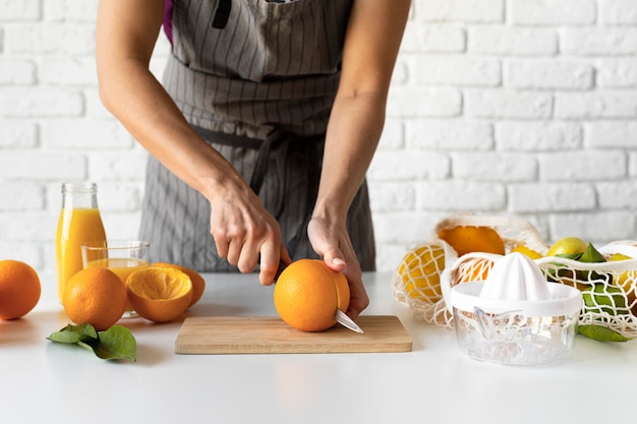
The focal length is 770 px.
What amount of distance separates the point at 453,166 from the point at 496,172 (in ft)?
0.41

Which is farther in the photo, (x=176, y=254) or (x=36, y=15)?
(x=36, y=15)

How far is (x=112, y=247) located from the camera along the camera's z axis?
1.05 m

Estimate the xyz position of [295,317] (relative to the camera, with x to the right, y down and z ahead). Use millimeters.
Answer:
(-27, 124, 896)

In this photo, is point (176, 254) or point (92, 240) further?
point (176, 254)

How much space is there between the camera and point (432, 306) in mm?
999

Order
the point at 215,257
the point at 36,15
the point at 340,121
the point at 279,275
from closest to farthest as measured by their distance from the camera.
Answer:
the point at 279,275 → the point at 340,121 → the point at 215,257 → the point at 36,15

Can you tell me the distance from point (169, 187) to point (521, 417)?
1.03 meters

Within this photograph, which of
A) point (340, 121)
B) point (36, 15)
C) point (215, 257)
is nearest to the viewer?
point (340, 121)

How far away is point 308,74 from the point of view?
146 centimetres

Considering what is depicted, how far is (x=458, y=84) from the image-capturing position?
2.14 m

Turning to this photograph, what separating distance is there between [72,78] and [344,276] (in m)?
1.37

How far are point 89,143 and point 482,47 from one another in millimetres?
1122

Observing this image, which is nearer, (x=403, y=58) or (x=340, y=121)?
(x=340, y=121)

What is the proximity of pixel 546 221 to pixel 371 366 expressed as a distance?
1.53 metres

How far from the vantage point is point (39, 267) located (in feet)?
6.91

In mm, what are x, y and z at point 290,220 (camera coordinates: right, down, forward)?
(-55, 16, 1494)

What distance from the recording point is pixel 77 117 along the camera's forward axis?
6.80 ft

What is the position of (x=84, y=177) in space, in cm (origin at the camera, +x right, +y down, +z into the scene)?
(-64, -9, 209)

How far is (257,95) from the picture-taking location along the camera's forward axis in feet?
4.70

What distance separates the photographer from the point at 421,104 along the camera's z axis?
213cm

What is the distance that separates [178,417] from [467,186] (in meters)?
1.62

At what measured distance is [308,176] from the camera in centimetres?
150
